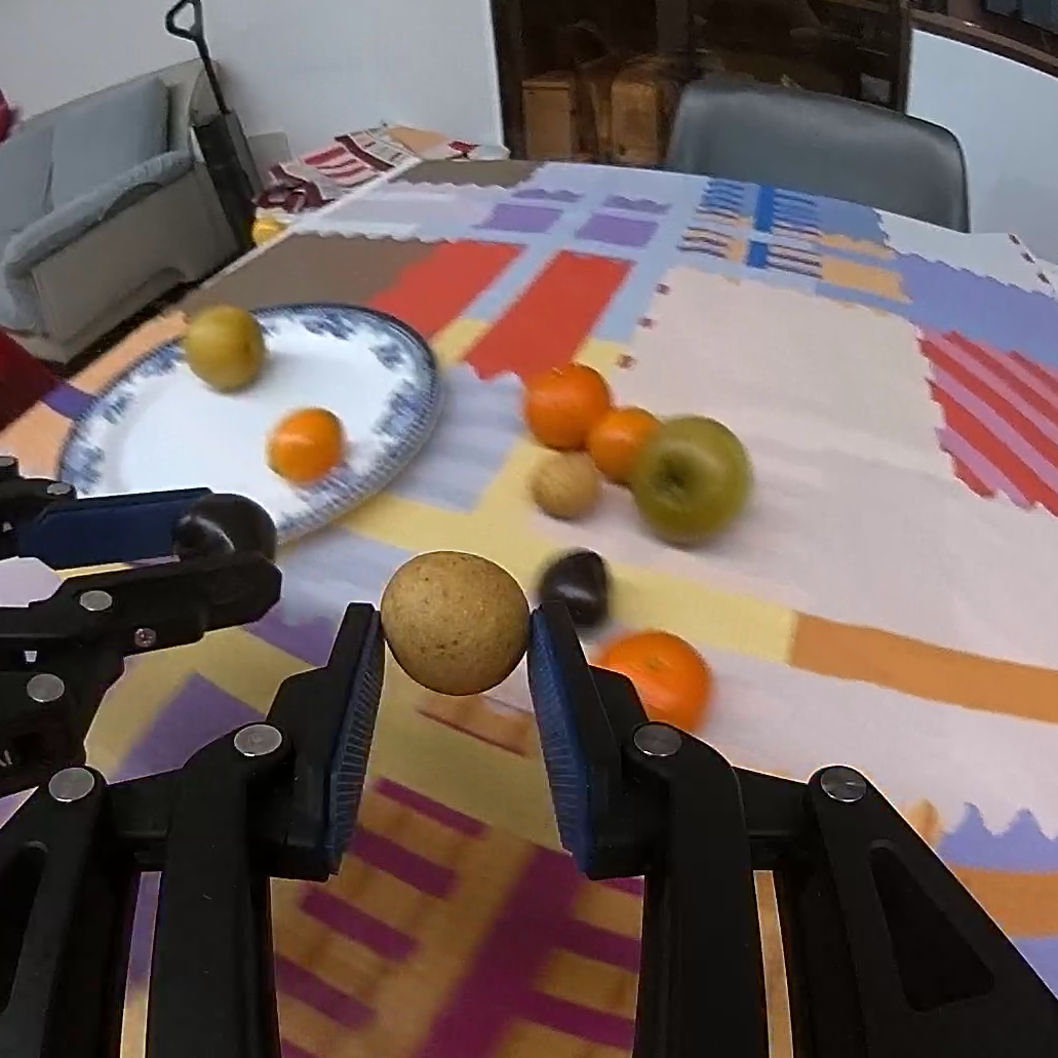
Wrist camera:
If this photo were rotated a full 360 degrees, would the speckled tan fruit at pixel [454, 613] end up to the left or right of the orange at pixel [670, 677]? left
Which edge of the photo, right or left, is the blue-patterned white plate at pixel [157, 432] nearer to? left
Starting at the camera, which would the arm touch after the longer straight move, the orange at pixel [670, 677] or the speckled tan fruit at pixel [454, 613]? the orange
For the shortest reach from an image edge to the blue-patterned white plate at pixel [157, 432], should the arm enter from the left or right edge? left
